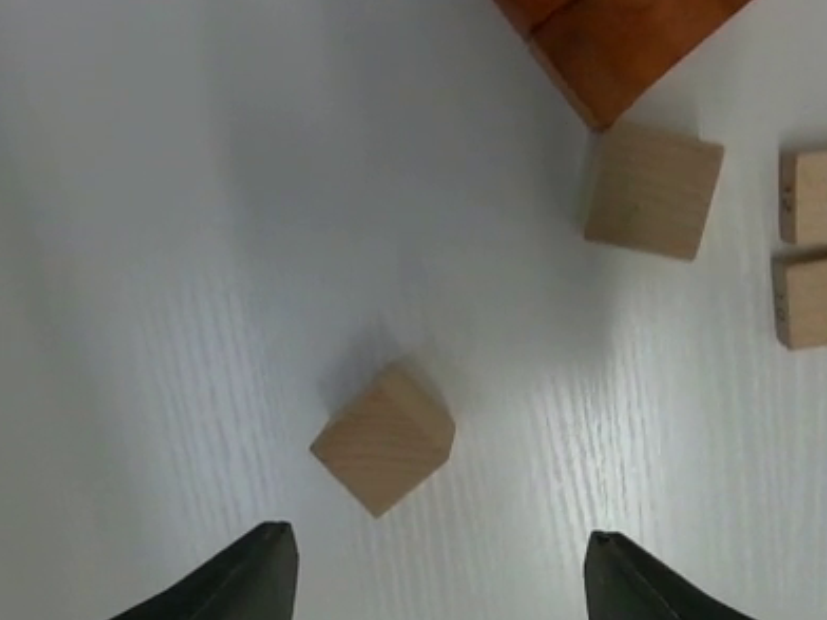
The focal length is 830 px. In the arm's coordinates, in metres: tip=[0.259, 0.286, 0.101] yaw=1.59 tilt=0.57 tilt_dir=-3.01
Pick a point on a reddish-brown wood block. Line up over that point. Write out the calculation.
Reddish-brown wood block: at (608, 45)
Spot straight below the gripper: (464, 398)
Gap right in the picture ≈ 0.038 m
Gap up in the picture ≈ 0.098 m
Picture right, in the arm's axes = (cos(yaw), sin(yaw)) = (cos(1.59), sin(1.59)) = (-0.019, 1.000)
Picture up, in the arm's axes = (-sin(yaw), cos(yaw)) = (-1.000, -0.019)
Move = gap right × picture right + gap up × picture up = 0.038 × (-0.019, 1.000) + 0.098 × (-1.000, -0.019) = (-0.099, 0.036) m
New position = tip + move = (0.259, 0.286) + (-0.099, 0.036) = (0.160, 0.322) m
Length of the move = √((-0.099)² + 0.036²) = 0.105 m
Lined up to begin with (within 0.02 m)? 0.105 ≥ 0.02, so no
